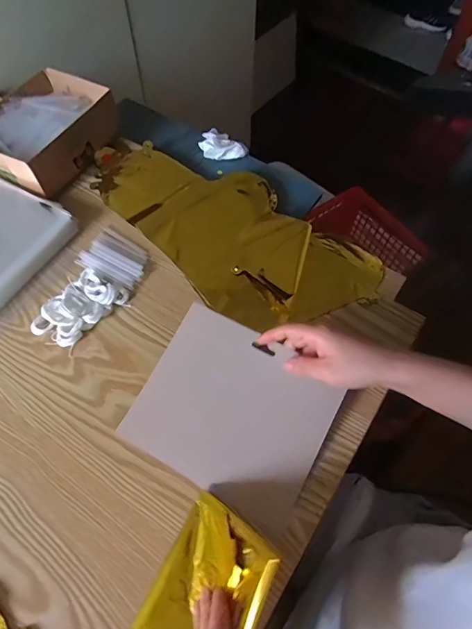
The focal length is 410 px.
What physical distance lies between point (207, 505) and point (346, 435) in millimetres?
160

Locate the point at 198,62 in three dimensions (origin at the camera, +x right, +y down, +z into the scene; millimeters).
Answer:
(-133, -890, 1463)

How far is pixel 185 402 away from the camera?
43.5 centimetres

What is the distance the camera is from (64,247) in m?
0.559

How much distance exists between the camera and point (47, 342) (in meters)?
0.482

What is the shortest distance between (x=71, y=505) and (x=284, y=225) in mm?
416

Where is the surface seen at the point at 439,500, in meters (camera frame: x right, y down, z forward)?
(0.325, 0.296, 0.661)

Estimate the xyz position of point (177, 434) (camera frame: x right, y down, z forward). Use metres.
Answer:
(-0.060, 0.124, 0.427)

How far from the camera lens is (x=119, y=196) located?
0.606m

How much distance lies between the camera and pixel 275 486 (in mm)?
413

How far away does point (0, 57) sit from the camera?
79.3 cm

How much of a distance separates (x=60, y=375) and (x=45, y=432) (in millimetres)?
65

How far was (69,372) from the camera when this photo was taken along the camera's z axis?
0.471 metres

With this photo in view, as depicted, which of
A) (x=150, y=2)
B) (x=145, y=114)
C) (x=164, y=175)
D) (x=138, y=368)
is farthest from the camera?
(x=150, y=2)

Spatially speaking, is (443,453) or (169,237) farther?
(443,453)

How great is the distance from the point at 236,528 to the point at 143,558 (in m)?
0.107

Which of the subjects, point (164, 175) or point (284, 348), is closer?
point (284, 348)

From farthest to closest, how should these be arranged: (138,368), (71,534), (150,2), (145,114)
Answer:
(150,2)
(145,114)
(138,368)
(71,534)

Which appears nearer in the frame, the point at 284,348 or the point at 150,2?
the point at 284,348

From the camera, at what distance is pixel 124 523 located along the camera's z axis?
39.6 centimetres

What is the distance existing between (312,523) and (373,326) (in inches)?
9.25

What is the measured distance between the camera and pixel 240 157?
2.204ft

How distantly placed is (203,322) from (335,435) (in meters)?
0.185
